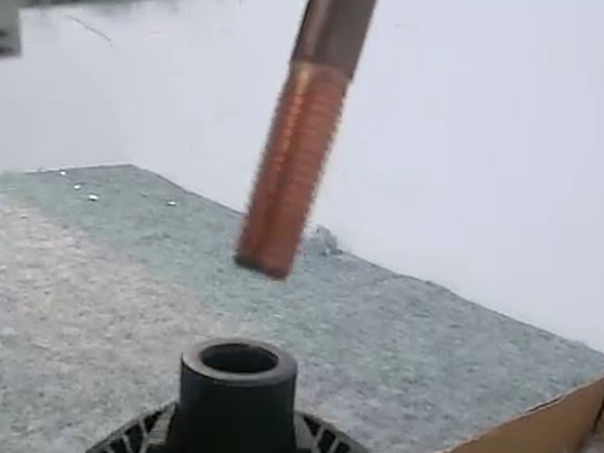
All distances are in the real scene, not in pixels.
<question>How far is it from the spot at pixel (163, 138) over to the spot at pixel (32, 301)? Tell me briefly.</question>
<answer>Around 0.323 meters.</answer>
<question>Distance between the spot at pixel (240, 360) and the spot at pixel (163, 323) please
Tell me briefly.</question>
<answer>Looks like 0.288 meters.</answer>
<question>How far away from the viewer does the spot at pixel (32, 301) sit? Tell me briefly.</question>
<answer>About 0.404 meters from the camera.</answer>
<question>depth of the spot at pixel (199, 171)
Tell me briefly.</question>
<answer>About 0.672 meters from the camera.</answer>
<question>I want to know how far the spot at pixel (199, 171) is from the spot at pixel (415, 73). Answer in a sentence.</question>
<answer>It's about 0.240 meters.</answer>
